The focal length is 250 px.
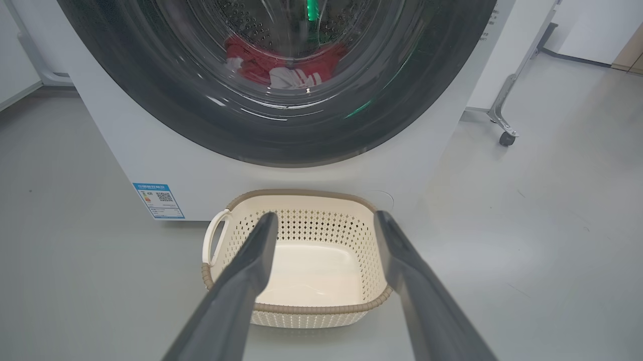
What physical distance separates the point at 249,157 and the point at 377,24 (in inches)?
10.10

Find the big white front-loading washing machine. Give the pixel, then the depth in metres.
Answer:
(165, 165), 0.424 metres

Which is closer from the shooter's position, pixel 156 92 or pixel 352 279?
pixel 156 92

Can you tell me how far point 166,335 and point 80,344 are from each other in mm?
134

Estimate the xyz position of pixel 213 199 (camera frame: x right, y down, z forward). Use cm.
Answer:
(-21.8, 1.5, 48.9)

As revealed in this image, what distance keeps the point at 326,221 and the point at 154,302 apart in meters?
0.347

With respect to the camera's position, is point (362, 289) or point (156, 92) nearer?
point (156, 92)

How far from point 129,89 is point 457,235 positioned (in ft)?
2.307

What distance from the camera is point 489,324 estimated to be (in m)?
0.460

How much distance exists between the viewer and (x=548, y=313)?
0.486m

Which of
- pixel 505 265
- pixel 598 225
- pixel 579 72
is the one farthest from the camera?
pixel 579 72

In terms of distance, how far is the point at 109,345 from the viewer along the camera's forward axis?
37.3cm

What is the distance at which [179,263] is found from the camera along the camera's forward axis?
48.6 cm

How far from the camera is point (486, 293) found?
50.7cm

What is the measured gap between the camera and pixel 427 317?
0.062 metres

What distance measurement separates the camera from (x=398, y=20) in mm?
305

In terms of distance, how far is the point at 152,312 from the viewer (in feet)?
1.371

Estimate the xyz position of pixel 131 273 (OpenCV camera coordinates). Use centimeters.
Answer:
(-36.9, 15.9, 46.2)
